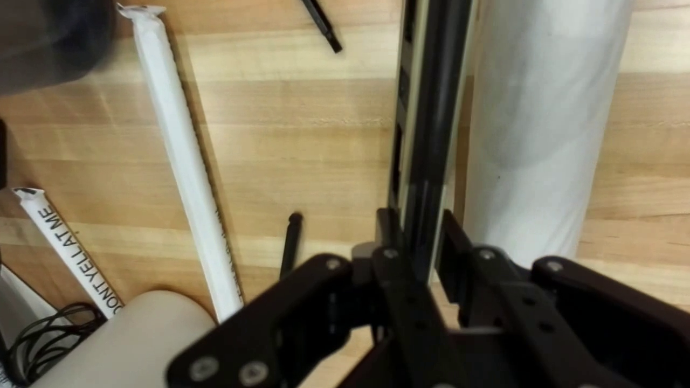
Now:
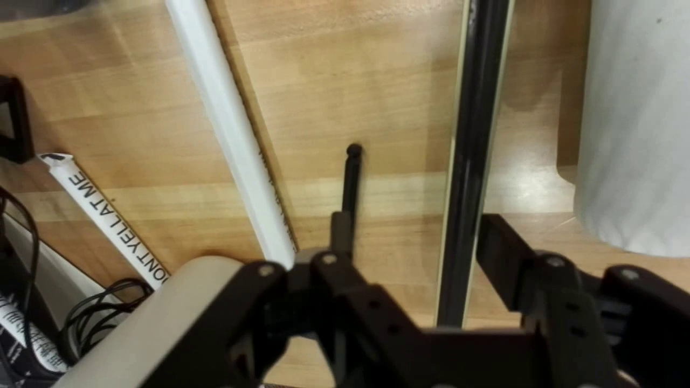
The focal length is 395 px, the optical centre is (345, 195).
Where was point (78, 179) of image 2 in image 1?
[47, 212]
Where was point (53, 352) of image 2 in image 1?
[1, 370]
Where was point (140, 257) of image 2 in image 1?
[96, 286]
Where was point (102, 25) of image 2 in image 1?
[90, 91]
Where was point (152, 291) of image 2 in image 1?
[103, 317]
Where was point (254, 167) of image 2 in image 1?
[210, 223]
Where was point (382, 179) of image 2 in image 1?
[316, 243]
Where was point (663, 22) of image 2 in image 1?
[498, 180]
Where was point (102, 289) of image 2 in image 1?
[54, 310]
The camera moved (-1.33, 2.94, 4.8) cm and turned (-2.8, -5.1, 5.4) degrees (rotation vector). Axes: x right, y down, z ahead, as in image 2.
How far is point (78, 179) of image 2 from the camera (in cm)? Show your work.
In image 1: (47, 212)
Lens distortion: small
With the camera's turn undone = (47, 212) rotated by (2.8, 5.1, -5.4) degrees = (101, 217)
Parallax in y = 217 - 179 = 38 px
Pixels from centre = 217 - 195 = 22 px
Depth = (focal length · move down - pixels from centre · move ahead) / parallax = (395 · 2.94 - 22 · 4.8) / 38 = (1161.3 - 105.6) / 38 = 1055.7 / 38 = 27.8 cm
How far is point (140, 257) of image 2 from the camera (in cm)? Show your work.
In image 1: (96, 286)
Lens distortion: small
With the camera's turn undone = (96, 286) rotated by (2.8, 5.1, -5.4) degrees = (153, 282)
Parallax in y = 282 - 257 = 25 px
Pixels from centre = 282 - 195 = 87 px
Depth = (focal length · move down - pixels from centre · move ahead) / parallax = (395 · 2.94 - 87 · 4.8) / 25 = (1161.3 - 417.6) / 25 = 743.7 / 25 = 29.7 cm
